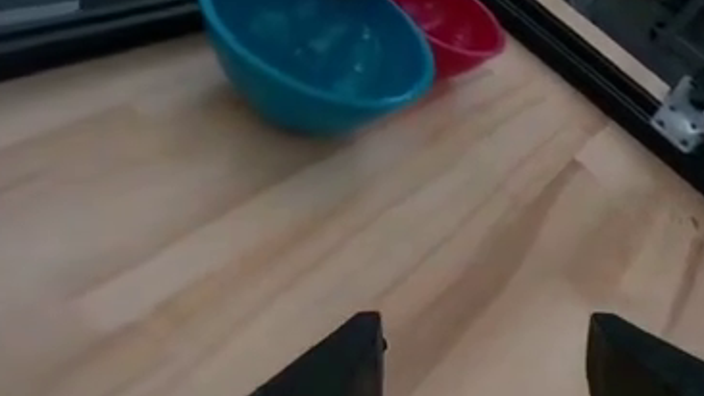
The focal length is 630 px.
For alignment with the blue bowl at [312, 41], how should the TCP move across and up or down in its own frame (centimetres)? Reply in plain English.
To center the blue bowl at [312, 41] on the tool axis, the gripper moves 10.4 centimetres to the left and 3.6 centimetres up.
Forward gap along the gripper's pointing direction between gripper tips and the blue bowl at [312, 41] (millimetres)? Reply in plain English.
Along the tool axis, the blue bowl at [312, 41] sits beyond the tool tip by 372 millimetres.
